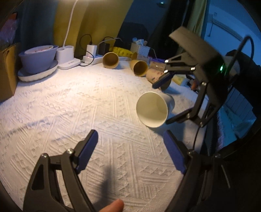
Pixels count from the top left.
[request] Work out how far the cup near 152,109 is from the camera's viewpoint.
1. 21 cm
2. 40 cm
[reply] 1
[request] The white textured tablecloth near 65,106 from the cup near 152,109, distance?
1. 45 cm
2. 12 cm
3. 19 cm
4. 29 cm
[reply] 3
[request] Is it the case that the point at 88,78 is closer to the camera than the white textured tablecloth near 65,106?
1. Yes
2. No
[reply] 2
